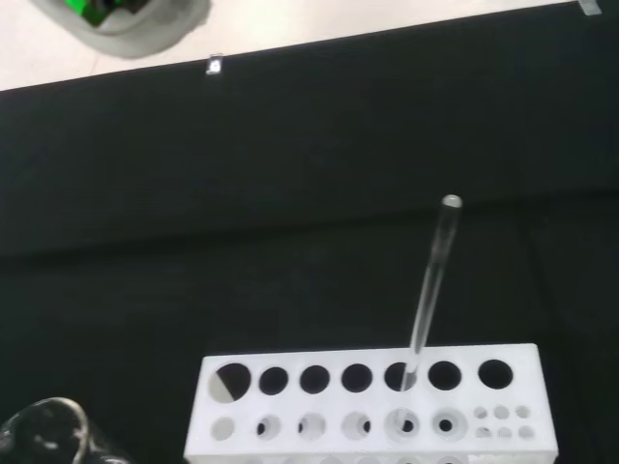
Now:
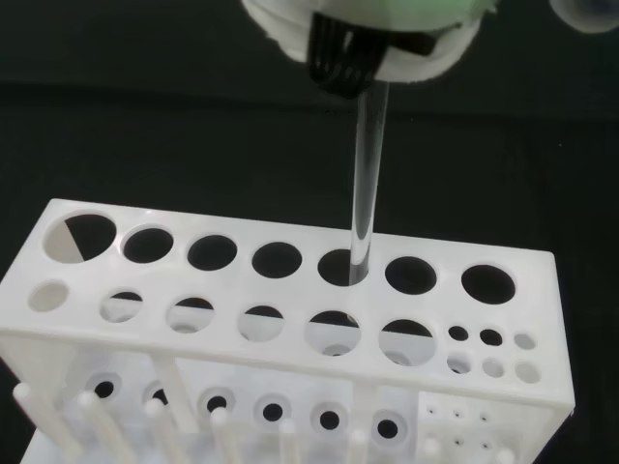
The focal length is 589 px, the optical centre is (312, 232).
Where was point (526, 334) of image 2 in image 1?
[523, 407]
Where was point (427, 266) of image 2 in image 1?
[455, 366]
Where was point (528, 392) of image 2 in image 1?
[528, 447]
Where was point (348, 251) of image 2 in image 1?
[403, 364]
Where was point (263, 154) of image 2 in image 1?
[322, 265]
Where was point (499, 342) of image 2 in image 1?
[507, 415]
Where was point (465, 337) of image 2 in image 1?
[485, 415]
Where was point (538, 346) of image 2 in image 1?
[531, 414]
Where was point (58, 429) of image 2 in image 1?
out of view
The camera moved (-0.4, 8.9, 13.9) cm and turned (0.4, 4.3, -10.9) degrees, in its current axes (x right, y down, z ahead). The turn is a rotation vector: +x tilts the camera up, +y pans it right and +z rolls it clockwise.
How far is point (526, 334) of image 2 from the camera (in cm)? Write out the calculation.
In image 1: (523, 407)
Lens distortion: small
Without the rotation = (523, 407) rotated by (-0.4, -4.3, 10.9) degrees = (439, 440)
Parallax in y = 440 - 334 = 106 px
Pixels from centre = 440 - 232 = 208 px
Depth = (focal length * move down - pixels from centre * move ahead) / parallax = (589 * 8.9 - 208 * 13.9) / 106 = (5242.1 - 2891.2) / 106 = 2350.9 / 106 = 22.2 cm
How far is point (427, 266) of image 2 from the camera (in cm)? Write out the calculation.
In image 1: (455, 366)
Lens distortion: small
Without the rotation = (455, 366) rotated by (-0.4, -4.3, 10.9) degrees = (382, 389)
Parallax in y = 389 - 266 = 123 px
Pixels from centre = 389 - 232 = 157 px
Depth = (focal length * move down - pixels from centre * move ahead) / parallax = (589 * 8.9 - 157 * 13.9) / 123 = (5242.1 - 2182.3) / 123 = 3059.8 / 123 = 24.9 cm
